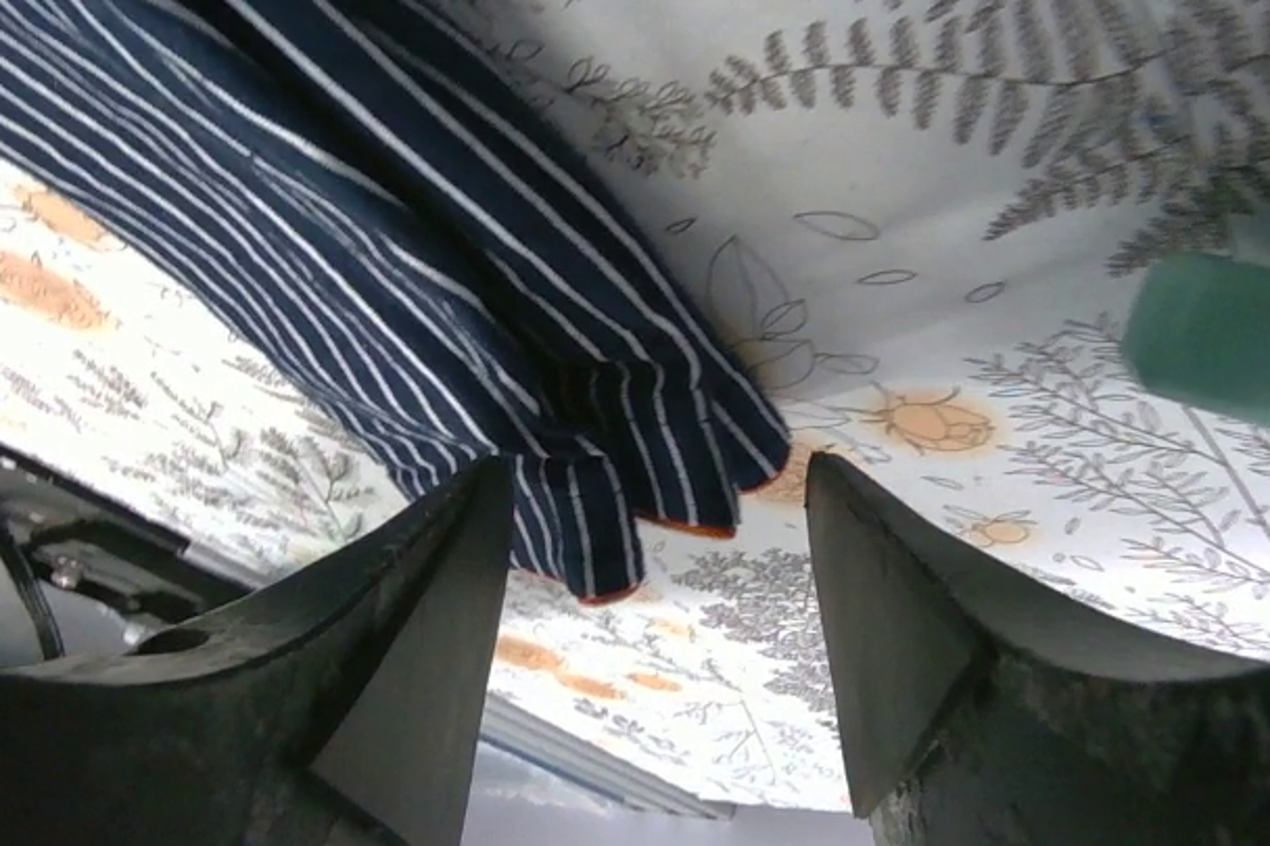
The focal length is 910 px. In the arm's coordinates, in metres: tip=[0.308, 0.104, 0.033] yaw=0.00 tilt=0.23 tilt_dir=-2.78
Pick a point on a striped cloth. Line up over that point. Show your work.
Striped cloth: pixel (140, 26)
Spot straight below the gripper: (657, 470)
Error right in the picture ≈ -0.053 m
Error up in the picture ≈ 0.077 m
Picture right, in the arm's axes = (cos(yaw), sin(yaw)) = (cos(0.00), sin(0.00)) = (1.000, 0.000)
Picture up, in the arm's axes = (-sin(yaw), cos(yaw)) = (0.000, 1.000)
Move = error right * picture right + error up * picture up = -0.053 * (1.000, 0.000) + 0.077 * (0.000, 1.000) = (-0.053, 0.077) m
Goal = tip + move = (0.308, 0.104) + (-0.053, 0.077) = (0.255, 0.181) m
Length of the move = sqrt((-0.053)^2 + 0.077^2) = 0.093 m
Lined up before the move (within 0.02 m)? 0.093 >= 0.02, so no
